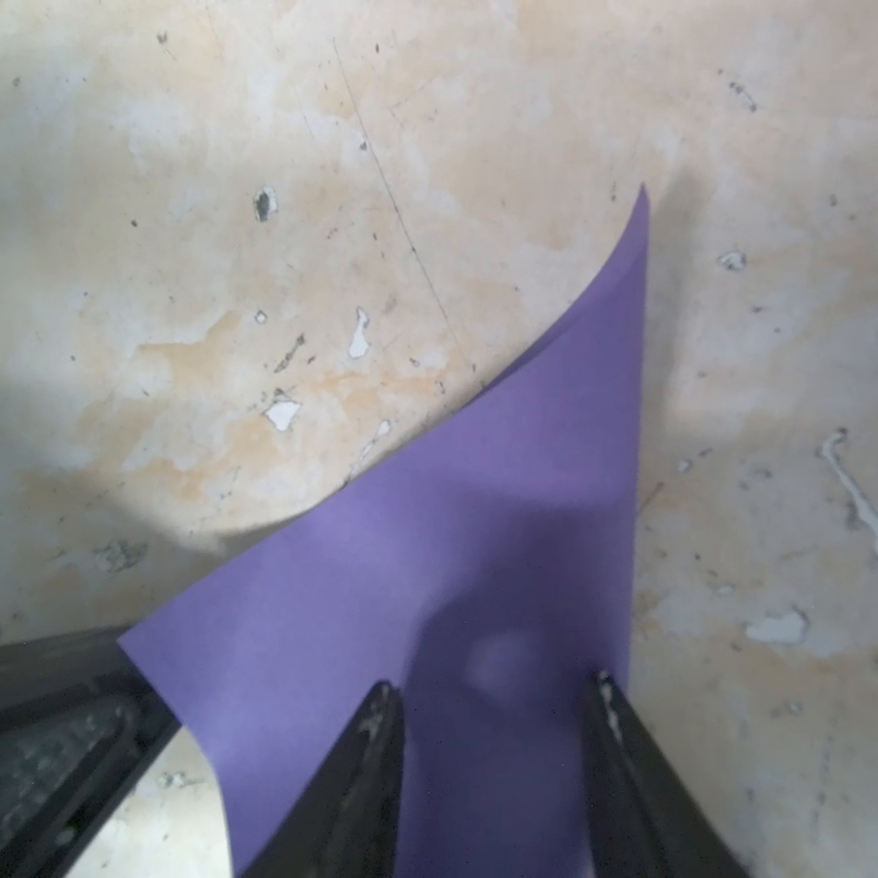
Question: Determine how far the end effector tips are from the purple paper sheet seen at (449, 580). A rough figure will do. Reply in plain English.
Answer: The separation between the fingertips and the purple paper sheet seen at (449, 580) measures 23 mm.

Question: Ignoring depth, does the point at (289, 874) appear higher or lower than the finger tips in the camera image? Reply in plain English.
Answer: In the camera image, the point at (289, 874) appears lower than the finger tips.

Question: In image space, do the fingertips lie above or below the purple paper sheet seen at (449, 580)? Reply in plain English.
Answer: The fingertips appear below the purple paper sheet seen at (449, 580) in the 2D image.

